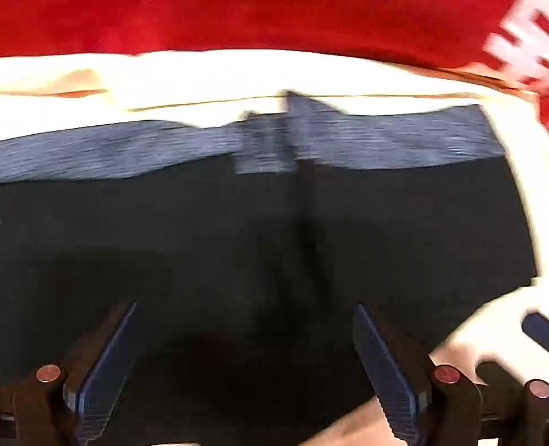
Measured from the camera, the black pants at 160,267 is 0.210 m away.
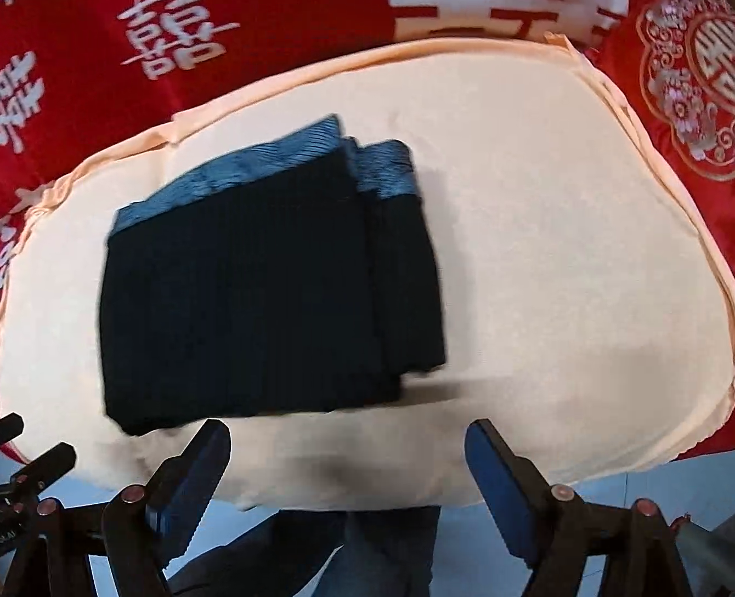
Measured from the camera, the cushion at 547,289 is 0.237 m away.
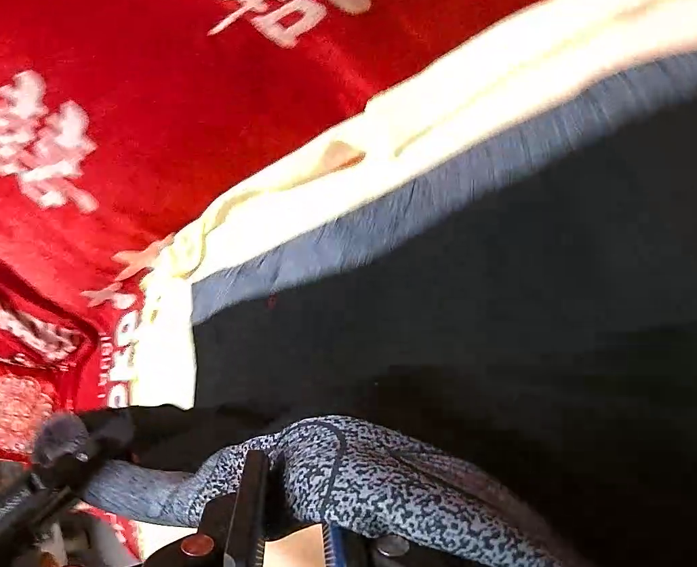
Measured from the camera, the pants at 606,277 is 0.167 m away.
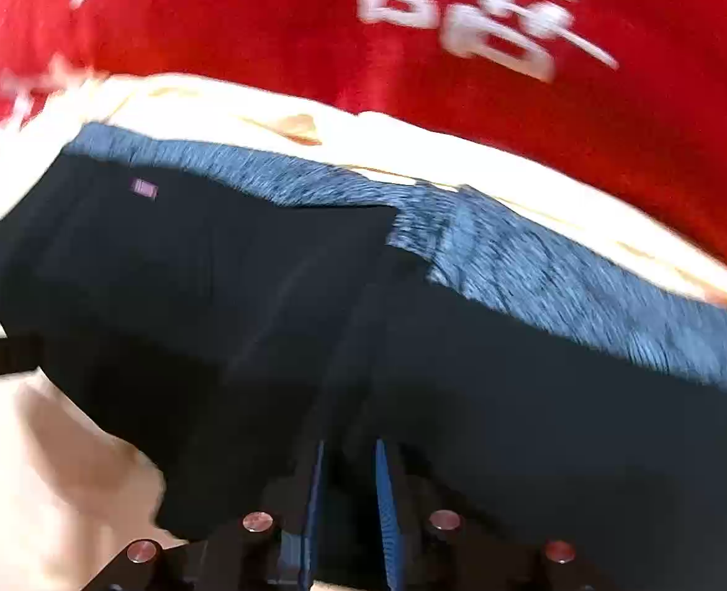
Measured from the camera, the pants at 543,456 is 0.119 m away.
